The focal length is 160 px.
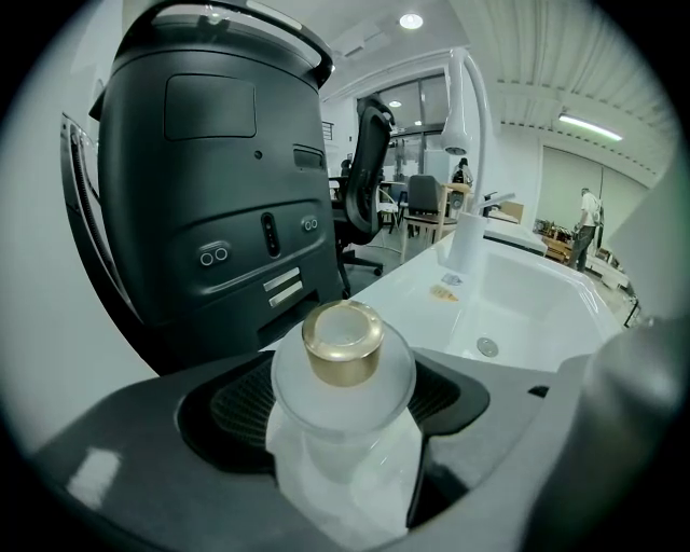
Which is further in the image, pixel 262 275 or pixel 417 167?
pixel 417 167

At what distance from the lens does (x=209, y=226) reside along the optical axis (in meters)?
0.21

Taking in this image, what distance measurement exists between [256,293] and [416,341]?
301mm

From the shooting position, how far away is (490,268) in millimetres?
309

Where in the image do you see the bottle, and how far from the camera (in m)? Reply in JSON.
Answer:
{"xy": [343, 372], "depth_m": 0.050}

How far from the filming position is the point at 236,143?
0.20 m

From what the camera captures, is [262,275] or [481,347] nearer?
[481,347]

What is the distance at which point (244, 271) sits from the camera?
0.28 m

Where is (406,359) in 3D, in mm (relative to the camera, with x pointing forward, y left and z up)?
(65, -28, -38)

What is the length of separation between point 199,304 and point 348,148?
750.2 cm

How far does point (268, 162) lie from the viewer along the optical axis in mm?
257

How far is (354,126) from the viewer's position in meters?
5.11

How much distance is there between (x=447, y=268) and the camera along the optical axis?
292mm

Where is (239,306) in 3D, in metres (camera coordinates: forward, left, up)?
(0.286, 0.205, -0.065)

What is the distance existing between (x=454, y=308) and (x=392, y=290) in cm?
9.6

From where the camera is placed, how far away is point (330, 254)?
20.05 inches

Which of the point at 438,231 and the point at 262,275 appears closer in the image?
the point at 262,275

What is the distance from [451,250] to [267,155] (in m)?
0.40
